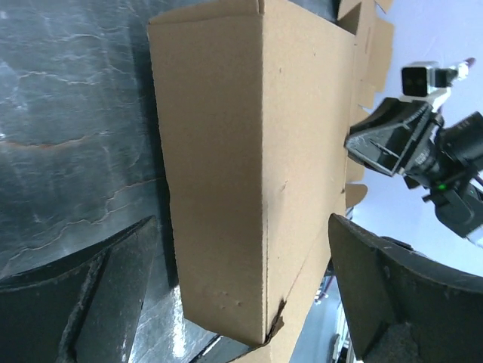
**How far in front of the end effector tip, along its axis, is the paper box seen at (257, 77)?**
Around 1.0 in to go.

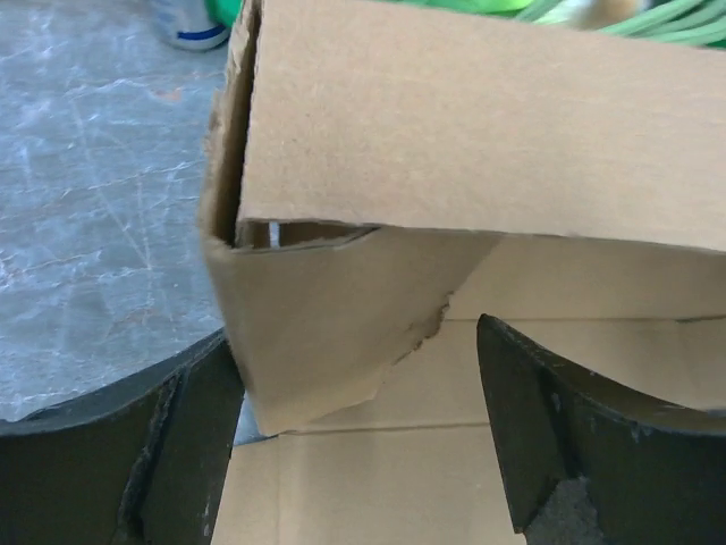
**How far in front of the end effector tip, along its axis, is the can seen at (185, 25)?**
Around 8.7 in to go.

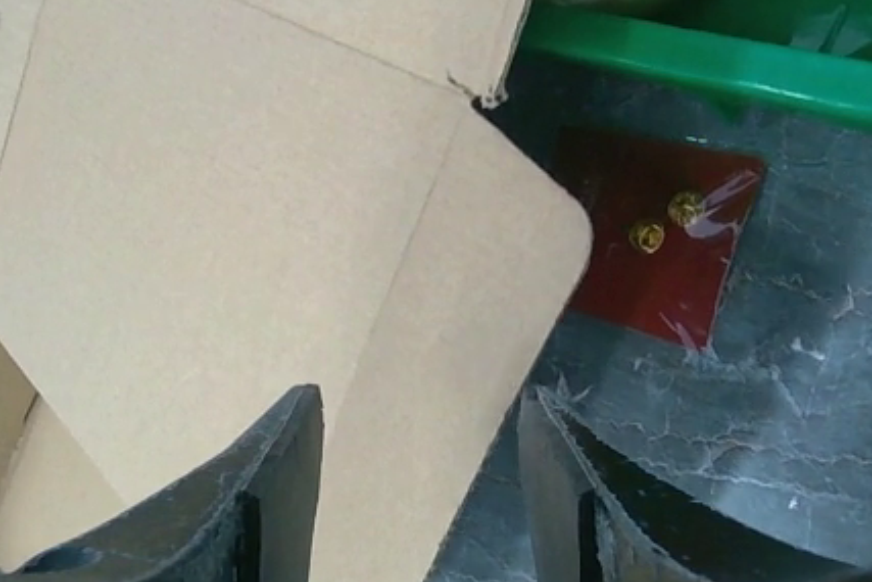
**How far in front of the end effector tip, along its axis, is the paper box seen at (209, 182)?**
Around 4.1 in to go.

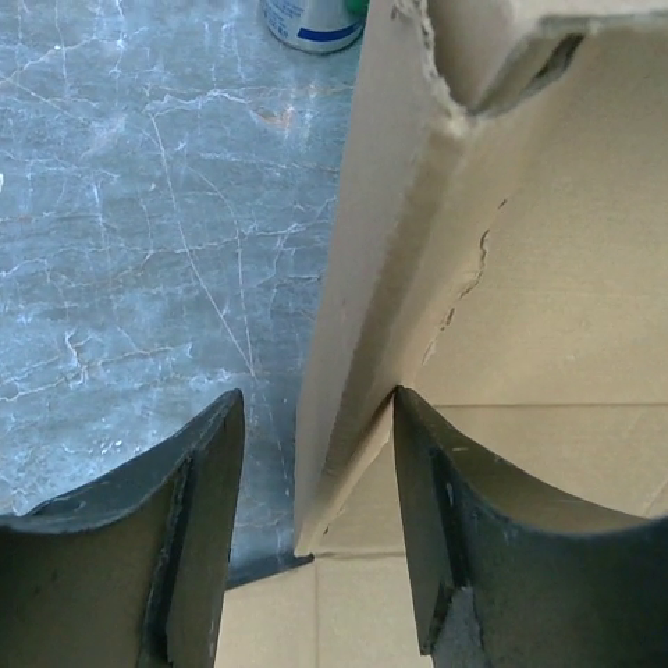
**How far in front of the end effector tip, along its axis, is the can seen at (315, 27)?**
Around 7.3 in to go.

